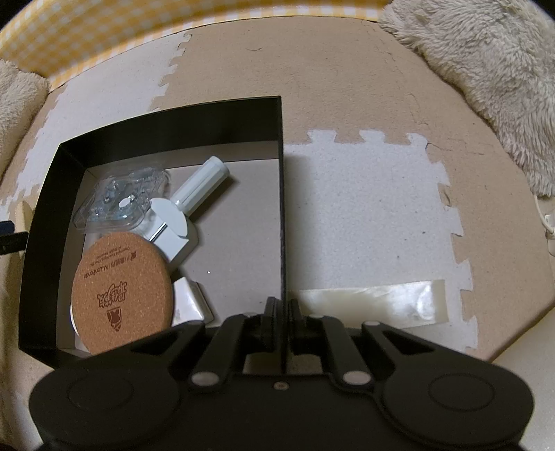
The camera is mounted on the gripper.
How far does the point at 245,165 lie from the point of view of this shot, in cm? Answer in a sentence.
The point at 245,165 has a depth from the camera of 20.2 centimetres.
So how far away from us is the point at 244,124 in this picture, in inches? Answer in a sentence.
Relative to the camera, the point at 244,124 sits at a depth of 6.1 inches.
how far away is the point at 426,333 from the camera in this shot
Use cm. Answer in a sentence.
The range from the camera to the point at 426,333 is 15.9 centimetres.
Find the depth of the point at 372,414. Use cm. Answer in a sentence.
The range from the camera to the point at 372,414 is 4.3 centimetres.
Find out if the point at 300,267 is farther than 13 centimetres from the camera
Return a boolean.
True
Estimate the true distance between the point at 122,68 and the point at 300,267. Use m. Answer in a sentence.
The distance separating the point at 122,68 and the point at 300,267 is roughly 0.419 metres.
